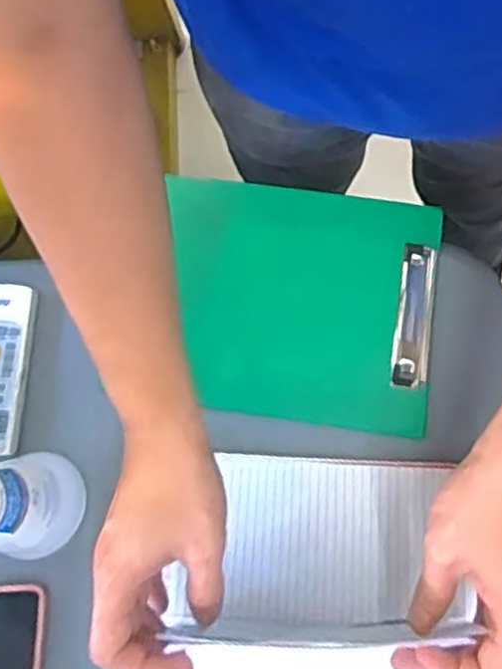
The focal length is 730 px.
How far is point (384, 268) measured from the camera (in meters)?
0.626

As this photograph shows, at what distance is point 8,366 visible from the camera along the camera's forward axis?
2.028ft

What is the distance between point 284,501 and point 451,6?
387mm

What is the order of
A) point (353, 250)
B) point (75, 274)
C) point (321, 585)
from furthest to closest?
1. point (353, 250)
2. point (321, 585)
3. point (75, 274)

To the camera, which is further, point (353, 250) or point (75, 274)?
point (353, 250)

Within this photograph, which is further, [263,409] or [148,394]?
[263,409]

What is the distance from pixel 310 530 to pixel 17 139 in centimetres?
36.0

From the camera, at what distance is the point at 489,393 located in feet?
1.994

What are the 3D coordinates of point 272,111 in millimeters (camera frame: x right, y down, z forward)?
(16, -177, 558)

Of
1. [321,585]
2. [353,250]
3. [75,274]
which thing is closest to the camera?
[75,274]

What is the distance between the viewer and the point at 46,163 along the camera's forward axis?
1.255 feet

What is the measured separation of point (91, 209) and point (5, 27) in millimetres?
104

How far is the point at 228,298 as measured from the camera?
2.078ft

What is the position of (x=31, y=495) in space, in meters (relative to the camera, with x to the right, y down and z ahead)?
(-0.142, 0.097, 0.533)

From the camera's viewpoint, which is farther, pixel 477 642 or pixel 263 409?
pixel 263 409

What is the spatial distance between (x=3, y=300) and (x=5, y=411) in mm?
88

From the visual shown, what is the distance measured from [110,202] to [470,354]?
0.345m

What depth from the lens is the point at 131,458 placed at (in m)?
0.466

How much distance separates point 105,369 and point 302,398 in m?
0.214

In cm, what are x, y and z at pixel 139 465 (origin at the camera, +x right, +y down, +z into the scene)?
(-6.2, 6.9, 45.6)

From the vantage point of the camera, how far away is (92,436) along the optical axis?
24.31 inches

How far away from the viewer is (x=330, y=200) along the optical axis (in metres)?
0.646

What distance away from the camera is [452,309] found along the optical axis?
61.1 centimetres
